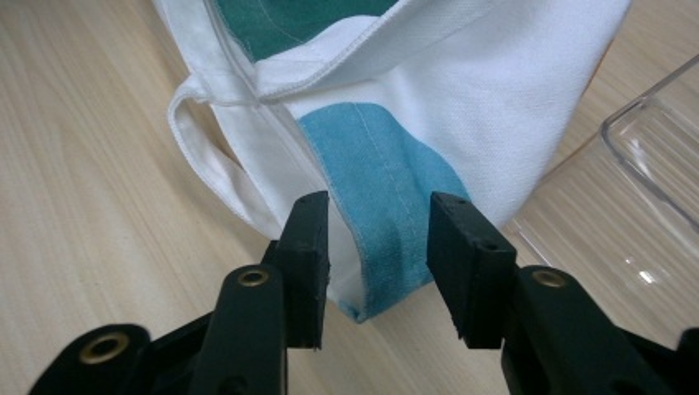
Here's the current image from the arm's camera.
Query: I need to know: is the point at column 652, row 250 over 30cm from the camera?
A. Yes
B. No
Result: B
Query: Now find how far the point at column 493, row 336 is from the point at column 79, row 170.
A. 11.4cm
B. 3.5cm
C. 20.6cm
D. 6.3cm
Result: C
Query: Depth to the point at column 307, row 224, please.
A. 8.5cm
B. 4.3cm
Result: A
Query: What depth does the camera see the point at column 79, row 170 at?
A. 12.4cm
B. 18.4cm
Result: B
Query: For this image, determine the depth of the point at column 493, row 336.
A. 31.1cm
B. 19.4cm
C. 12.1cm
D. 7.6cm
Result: D
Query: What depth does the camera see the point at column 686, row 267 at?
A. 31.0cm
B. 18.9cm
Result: B
